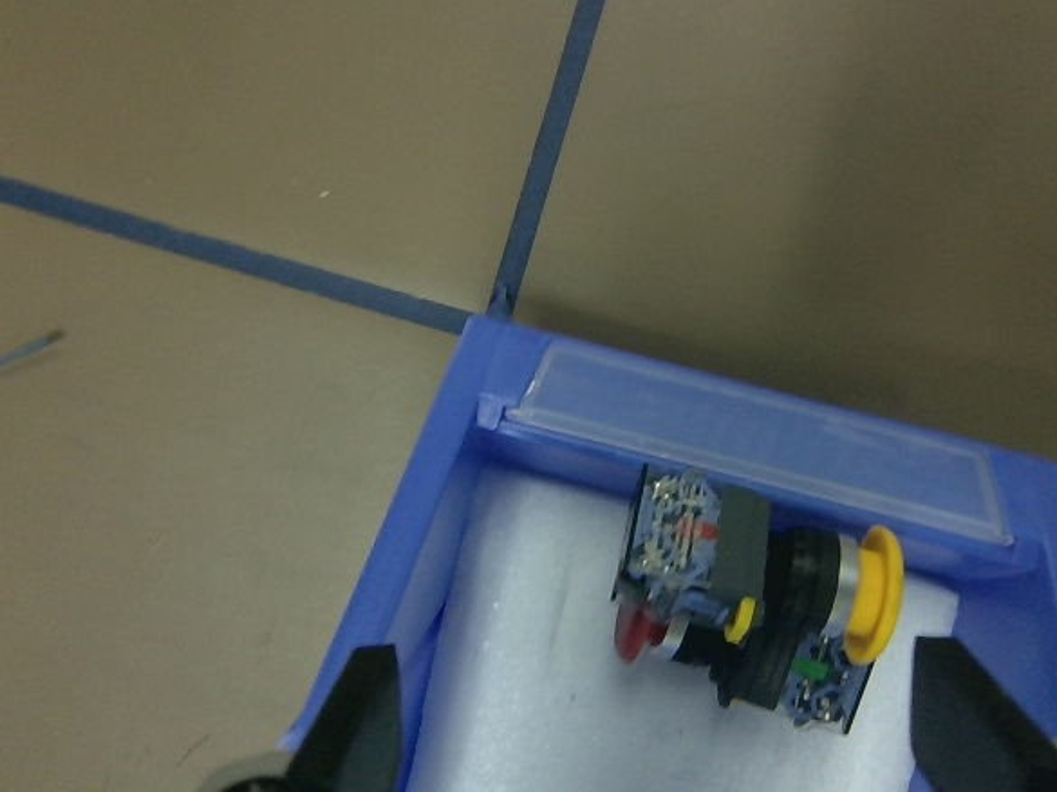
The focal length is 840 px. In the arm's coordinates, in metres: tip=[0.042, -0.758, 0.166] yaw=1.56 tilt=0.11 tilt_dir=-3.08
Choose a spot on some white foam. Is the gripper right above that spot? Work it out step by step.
White foam: at (535, 706)
Where the gripper would land: (632, 563)
Offset right in the picture: about -0.032 m
Offset up in the picture: about -0.061 m
Picture right, in the arm's axes = (cos(yaw), sin(yaw)) = (cos(1.56), sin(1.56)) = (0.011, 1.000)
Picture up, in the arm's axes = (-sin(yaw), cos(yaw)) = (-1.000, 0.011)
Move = offset right * picture right + offset up * picture up = -0.032 * (0.011, 1.000) + (-0.061) * (-1.000, 0.011) = (0.061, -0.033) m
Target = tip + move = (0.042, -0.758) + (0.061, -0.033) = (0.103, -0.791) m
Distance to move = sqrt(0.061^2 + (-0.033)^2) = 0.069 m
Lined up (within 0.02 m)? 0.069 >= 0.02, so no
